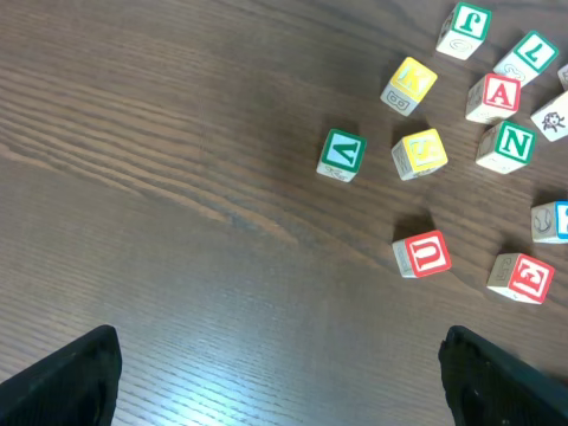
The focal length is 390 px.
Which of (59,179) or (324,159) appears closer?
(324,159)

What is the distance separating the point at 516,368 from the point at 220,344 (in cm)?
26.5

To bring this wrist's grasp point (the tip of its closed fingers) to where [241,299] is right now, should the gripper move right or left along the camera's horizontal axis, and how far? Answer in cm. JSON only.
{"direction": "left", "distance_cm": 3.2}

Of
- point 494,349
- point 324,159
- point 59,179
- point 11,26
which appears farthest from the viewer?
point 11,26

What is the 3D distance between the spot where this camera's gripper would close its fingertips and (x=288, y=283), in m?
0.221

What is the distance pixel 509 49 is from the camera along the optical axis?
355 mm

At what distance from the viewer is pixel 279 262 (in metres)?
0.318

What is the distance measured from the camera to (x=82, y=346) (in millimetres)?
81

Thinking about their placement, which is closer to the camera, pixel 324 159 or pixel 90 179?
pixel 324 159

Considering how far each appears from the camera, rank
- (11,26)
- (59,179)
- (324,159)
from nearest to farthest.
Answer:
(324,159) < (59,179) < (11,26)

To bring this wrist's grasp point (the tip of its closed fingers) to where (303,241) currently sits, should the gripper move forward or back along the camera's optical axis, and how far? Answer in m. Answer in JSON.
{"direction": "forward", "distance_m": 0.226}

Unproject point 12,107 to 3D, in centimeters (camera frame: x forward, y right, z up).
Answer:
(33.0, -23.9, 9.3)

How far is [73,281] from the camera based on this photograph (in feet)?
1.015

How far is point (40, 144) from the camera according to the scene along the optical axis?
0.326 m

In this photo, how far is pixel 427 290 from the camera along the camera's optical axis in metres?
0.318

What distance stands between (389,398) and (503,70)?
0.973 feet

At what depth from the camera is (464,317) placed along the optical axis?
0.316 metres

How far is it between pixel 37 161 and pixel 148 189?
100 mm

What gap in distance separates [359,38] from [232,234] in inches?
8.37

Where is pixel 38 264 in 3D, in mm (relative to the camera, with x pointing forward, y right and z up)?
(310, -202, -42)

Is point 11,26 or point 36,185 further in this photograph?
point 11,26

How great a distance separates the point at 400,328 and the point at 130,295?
0.221 m

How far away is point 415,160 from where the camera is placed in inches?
11.96

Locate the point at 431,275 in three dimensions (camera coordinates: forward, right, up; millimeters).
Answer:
(320, 122, -52)

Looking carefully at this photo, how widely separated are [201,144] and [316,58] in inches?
5.11

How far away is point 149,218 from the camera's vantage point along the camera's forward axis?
0.319m

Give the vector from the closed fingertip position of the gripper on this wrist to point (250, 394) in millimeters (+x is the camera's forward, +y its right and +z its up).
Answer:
(206, -24, -109)
